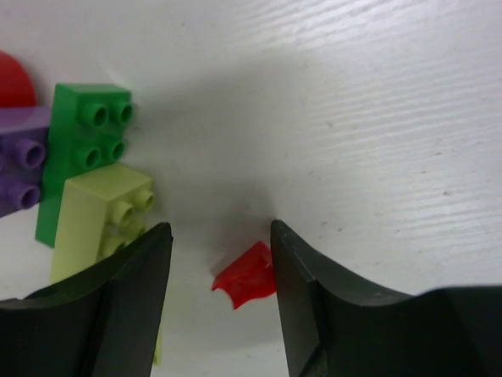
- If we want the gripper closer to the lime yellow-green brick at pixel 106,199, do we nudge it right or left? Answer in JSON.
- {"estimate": "left"}
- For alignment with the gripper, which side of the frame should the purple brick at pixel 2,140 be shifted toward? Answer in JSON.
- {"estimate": "right"}
